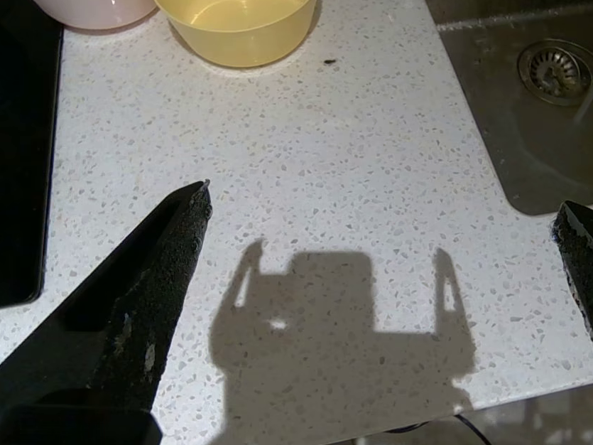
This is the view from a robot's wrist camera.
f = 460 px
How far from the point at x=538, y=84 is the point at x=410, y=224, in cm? 42.8 centimeters
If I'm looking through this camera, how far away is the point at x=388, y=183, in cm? 30.3 centimeters
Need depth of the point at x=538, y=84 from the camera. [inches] 23.0 inches
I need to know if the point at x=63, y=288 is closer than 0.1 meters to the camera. no
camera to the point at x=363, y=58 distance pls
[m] 0.351 meters
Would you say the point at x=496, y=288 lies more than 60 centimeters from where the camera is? no
